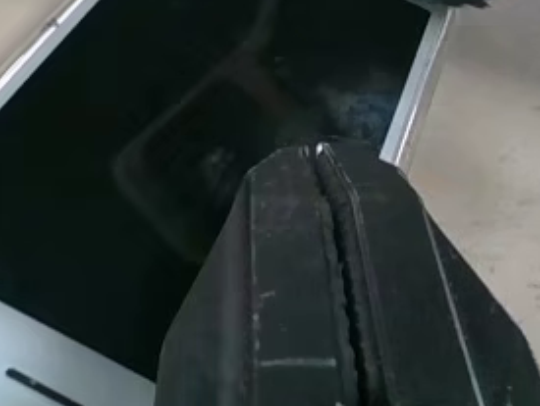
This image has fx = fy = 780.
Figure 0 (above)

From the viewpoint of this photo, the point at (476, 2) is 5.6 inches away.
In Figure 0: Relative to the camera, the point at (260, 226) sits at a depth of 3.1 inches.
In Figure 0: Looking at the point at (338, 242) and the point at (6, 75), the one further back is the point at (6, 75).
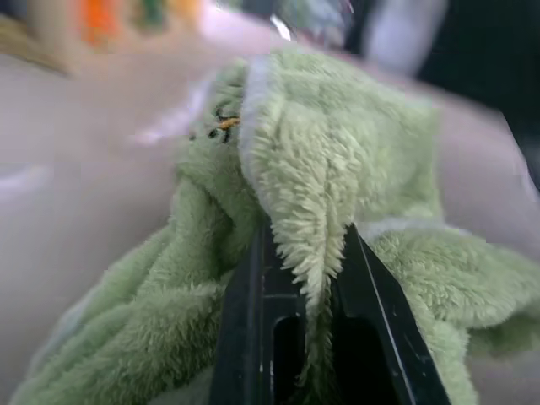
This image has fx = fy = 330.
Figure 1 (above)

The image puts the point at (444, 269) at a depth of 3.4 inches.
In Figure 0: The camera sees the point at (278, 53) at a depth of 5.0 inches.
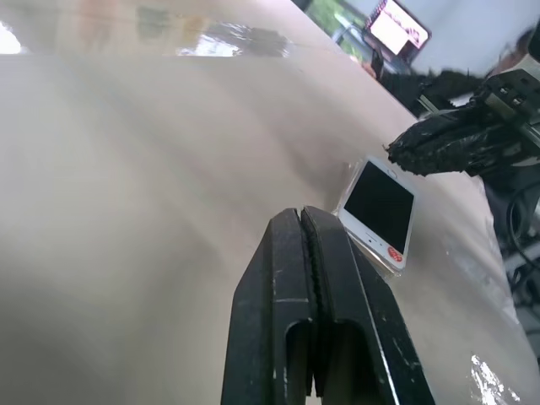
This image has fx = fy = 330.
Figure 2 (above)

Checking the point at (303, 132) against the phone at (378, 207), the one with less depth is the phone at (378, 207).
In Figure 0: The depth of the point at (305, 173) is 3.5 inches.
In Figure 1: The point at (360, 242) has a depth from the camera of 2.7 inches.
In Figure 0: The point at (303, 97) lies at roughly 4.9 inches from the camera.
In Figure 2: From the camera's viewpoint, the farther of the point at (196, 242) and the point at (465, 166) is the point at (465, 166).
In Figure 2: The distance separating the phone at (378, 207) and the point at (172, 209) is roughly 6.2 inches.
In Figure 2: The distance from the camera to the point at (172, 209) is 5.6 inches.
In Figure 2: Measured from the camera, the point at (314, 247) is 2.9 inches away.
